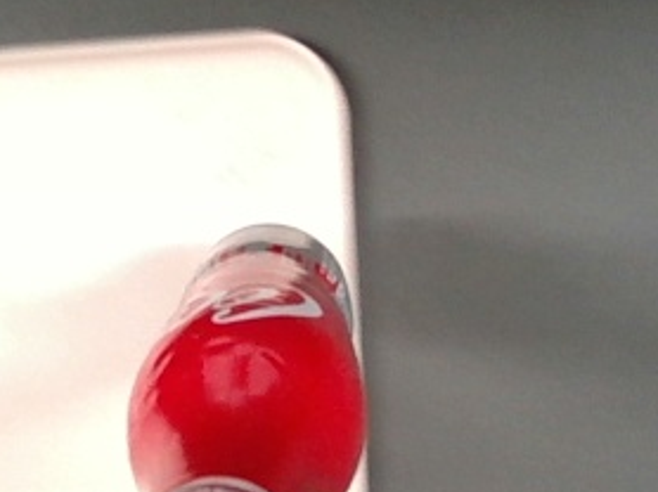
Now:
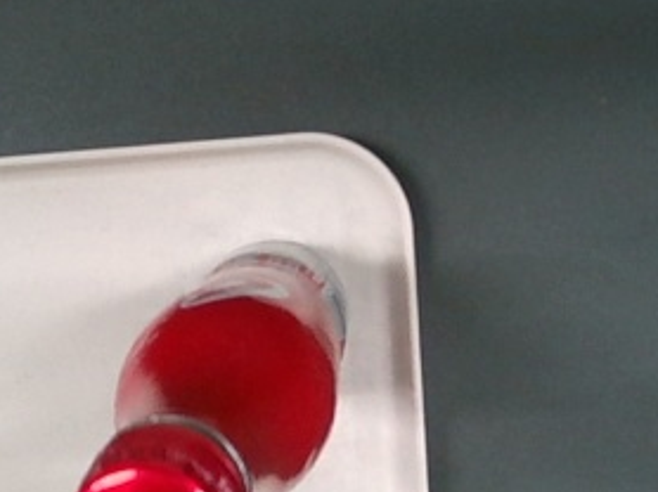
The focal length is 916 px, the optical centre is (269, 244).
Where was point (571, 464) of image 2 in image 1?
[476, 320]
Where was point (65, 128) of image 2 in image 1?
[58, 27]
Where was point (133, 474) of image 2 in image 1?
moved
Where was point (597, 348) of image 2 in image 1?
[500, 223]
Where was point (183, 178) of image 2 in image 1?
[156, 71]
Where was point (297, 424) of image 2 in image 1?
moved
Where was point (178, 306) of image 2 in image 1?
moved
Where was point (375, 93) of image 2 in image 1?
[318, 1]
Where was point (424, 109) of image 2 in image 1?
[359, 16]
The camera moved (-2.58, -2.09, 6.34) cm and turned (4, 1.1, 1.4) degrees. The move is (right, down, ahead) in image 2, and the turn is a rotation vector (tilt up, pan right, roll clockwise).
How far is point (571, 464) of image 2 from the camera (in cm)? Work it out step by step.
In image 1: (476, 320)
Lens distortion: small
Corrected for the turn = (476, 320) rotated by (-4, -1.1, -1.4) degrees = (462, 380)
Shift in x = 462 - 571 = -109 px
Pixels from centre = 462 - 269 = 193 px
Depth = (focal length * move right - pixels from centre * move ahead) / shift = (916 * (-2.58) - 193 * 6.34) / (-109) = (-2363.28 - 1223.62) / (-109) = -3586.9 / (-109) = 32.9 cm
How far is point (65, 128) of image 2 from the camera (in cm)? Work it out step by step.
In image 1: (58, 27)
Lens distortion: small
Corrected for the turn = (58, 27) rotated by (-4, -1.1, -1.4) degrees = (38, 98)
Shift in y = 98 - 128 = -30 px
Pixels from centre = 98 - 244 = -146 px
Depth = (focal length * move down - pixels from centre * move ahead) / shift = (916 * (-2.09) - (-146) * 6.34) / (-30) = (-1914.44 - (-925.64)) / (-30) = -988.8 / (-30) = 33.0 cm
